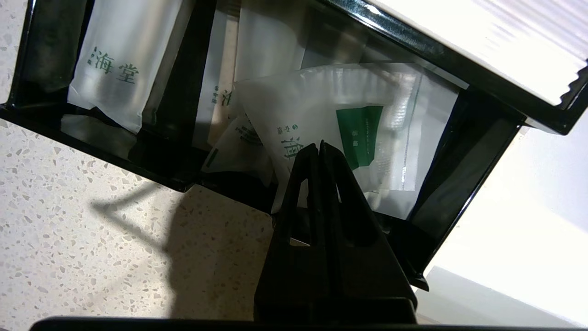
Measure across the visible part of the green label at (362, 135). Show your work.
True size ≈ 3.1 cm
Edge pixels: (359, 107), (366, 166)
Size in the image = √((366 − 359)² + (166 − 107)²) = 59 px
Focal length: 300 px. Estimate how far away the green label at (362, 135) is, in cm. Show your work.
Depth = focal length × true size ÷ size in the image = 300 × 3.1 ÷ 59 = 15.8 cm
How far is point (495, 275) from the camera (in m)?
0.365
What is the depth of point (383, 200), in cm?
16.8
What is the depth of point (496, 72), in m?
0.109
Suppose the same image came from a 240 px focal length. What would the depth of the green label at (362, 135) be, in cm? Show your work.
Depth = focal length × true size ÷ size in the image = 240 × 3.1 ÷ 59 = 12.6 cm
